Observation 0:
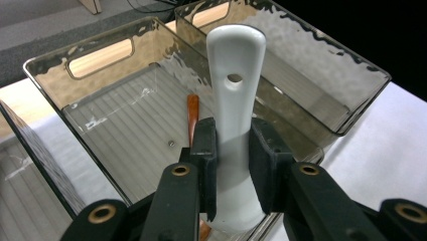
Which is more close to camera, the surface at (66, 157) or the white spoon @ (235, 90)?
The white spoon @ (235, 90).
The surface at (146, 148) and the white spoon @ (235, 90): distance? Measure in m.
Roughly 0.195 meters.
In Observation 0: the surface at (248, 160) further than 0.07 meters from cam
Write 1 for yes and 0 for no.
1
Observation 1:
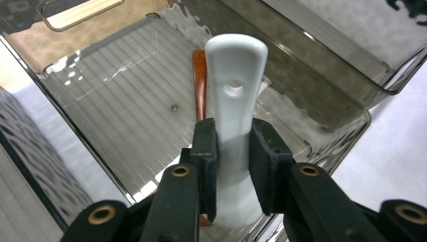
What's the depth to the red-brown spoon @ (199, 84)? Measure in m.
Roughly 0.230 meters.
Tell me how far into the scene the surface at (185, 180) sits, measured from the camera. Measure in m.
Roughly 0.066 meters.
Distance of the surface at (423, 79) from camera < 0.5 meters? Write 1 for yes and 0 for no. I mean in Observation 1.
1
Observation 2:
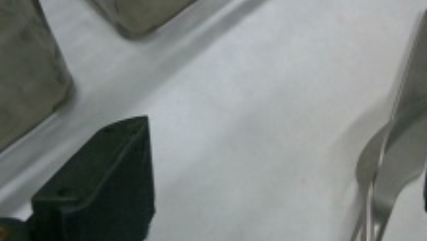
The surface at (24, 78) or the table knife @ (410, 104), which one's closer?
The surface at (24, 78).
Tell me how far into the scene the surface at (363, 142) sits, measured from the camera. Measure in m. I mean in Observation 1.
Roughly 0.232 meters.
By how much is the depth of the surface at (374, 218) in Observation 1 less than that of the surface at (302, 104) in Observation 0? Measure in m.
0.274 meters.
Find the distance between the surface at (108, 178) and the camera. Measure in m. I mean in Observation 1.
Roughly 0.188 meters.
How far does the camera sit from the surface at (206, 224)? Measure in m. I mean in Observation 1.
Roughly 0.177 meters.
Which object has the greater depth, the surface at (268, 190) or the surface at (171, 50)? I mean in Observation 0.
The surface at (171, 50).
